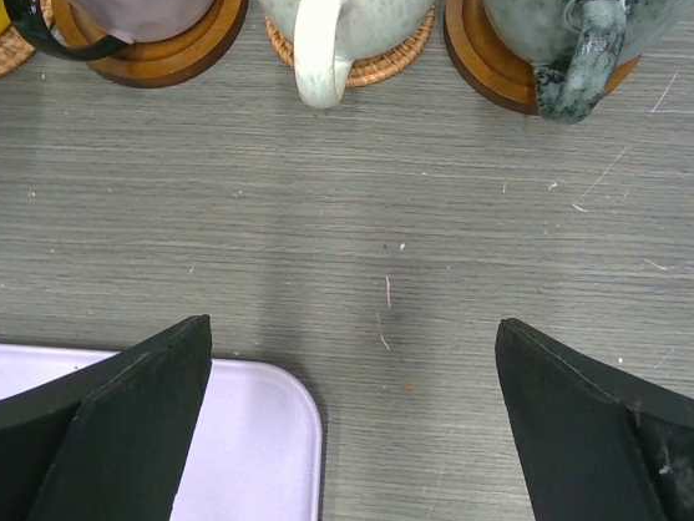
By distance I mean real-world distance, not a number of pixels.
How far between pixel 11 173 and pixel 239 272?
0.477 ft

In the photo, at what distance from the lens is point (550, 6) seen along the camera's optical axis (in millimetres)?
200

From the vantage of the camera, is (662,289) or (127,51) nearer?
(662,289)

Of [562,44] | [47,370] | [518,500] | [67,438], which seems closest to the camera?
[67,438]

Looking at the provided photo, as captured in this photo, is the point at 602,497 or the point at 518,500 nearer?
the point at 602,497

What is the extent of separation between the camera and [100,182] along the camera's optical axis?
276 millimetres

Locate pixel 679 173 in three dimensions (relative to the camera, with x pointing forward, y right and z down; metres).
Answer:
(0.254, 0.177, -0.046)

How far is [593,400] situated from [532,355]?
31mm

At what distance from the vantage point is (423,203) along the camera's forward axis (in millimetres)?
261

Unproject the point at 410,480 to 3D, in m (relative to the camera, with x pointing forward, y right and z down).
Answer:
(0.240, 0.032, 0.110)

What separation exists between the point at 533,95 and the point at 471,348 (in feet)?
0.447

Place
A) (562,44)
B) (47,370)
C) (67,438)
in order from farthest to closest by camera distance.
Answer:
1. (47,370)
2. (562,44)
3. (67,438)

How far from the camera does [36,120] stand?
28.4cm

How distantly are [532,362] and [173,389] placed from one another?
0.088 metres

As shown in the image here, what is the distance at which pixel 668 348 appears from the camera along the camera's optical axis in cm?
24.1

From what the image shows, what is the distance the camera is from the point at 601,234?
0.827ft

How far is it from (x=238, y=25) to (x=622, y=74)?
211mm

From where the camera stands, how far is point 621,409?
7.7 centimetres

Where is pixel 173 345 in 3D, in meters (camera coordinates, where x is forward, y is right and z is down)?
(0.122, -0.043, 0.021)

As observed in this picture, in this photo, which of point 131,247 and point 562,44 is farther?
point 131,247

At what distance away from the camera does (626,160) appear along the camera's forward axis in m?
0.257

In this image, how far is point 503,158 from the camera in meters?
0.262

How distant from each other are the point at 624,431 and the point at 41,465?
0.293 feet
